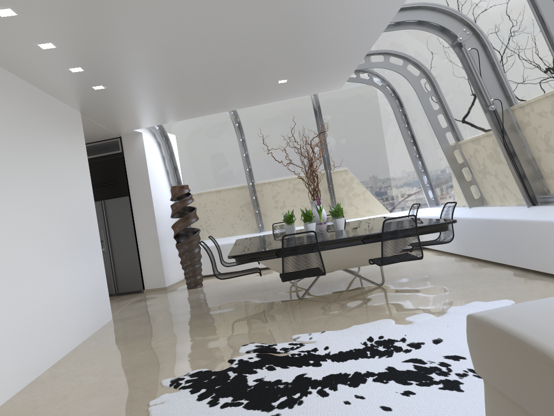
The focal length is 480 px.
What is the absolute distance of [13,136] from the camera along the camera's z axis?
4586 mm

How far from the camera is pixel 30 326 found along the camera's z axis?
4.36 metres

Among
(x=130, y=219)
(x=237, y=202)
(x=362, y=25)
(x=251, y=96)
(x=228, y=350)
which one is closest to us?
(x=228, y=350)

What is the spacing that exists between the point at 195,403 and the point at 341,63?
462 cm

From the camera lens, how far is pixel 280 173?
31.2 ft

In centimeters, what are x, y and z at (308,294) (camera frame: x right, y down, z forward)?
(41, 113, 622)

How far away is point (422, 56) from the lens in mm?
6938

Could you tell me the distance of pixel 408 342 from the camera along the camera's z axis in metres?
3.67

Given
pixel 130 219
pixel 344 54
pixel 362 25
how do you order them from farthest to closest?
1. pixel 130 219
2. pixel 344 54
3. pixel 362 25

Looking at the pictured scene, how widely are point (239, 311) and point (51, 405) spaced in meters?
2.63

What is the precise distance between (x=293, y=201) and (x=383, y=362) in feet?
20.9

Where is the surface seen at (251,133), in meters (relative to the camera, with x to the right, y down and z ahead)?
(-0.50, -1.45, 9.34)

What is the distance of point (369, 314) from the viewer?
15.6 feet

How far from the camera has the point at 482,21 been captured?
213 inches

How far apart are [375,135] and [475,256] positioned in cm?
320

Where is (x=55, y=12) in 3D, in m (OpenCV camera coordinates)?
(-1.68, -1.48, 3.63)

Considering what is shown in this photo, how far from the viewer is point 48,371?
4.46 metres

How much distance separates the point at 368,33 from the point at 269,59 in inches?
45.7

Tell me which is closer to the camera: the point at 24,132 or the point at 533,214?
the point at 24,132

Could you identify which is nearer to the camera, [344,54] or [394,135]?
[344,54]

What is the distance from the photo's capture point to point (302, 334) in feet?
14.3

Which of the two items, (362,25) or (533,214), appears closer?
(362,25)

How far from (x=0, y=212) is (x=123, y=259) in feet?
15.8
